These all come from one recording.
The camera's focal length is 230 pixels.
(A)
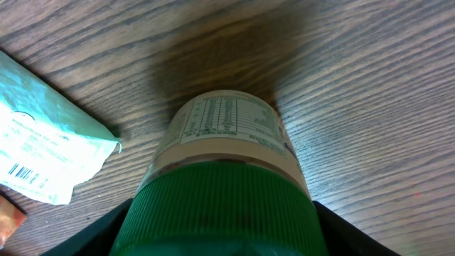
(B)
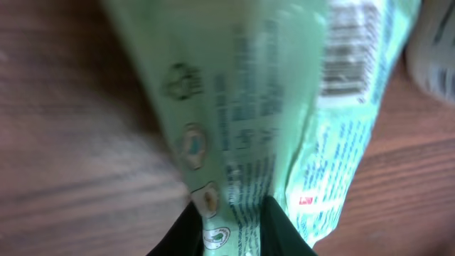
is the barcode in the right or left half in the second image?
Right.
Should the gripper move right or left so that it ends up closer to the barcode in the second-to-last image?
Left.
